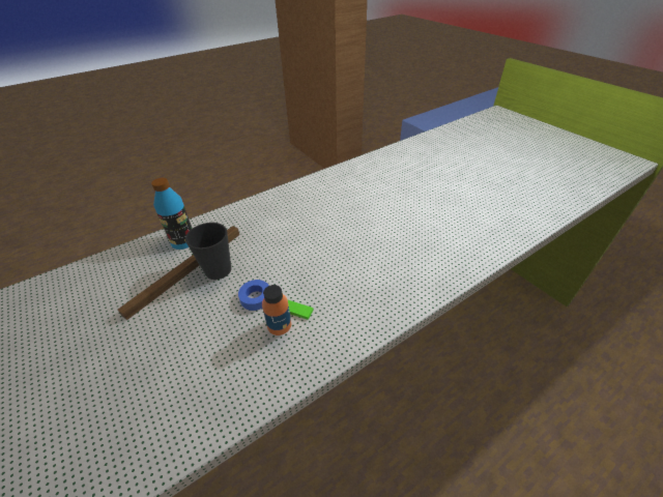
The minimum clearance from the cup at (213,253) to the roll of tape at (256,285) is 5.7 centimetres.
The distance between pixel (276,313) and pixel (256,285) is 12.2 centimetres.
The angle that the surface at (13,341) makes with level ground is 0°.
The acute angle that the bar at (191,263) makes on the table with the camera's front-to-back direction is 36°.
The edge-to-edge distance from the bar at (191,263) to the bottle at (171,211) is 4.7 centimetres.
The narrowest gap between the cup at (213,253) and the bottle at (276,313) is 14.1 centimetres.
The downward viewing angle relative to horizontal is 43°.
